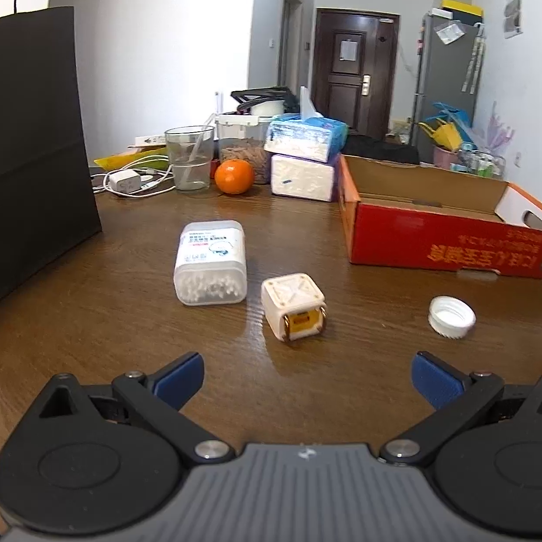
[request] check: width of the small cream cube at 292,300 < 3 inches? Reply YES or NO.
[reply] YES
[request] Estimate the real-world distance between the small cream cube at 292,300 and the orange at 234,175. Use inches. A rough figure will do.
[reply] About 13 inches, straight-line.
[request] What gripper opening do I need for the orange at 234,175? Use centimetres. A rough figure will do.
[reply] About 6 centimetres across.
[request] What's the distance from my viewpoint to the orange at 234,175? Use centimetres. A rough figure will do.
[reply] Maybe 49 centimetres.
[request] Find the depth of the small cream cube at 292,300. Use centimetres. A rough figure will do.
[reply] I'd say 24 centimetres.
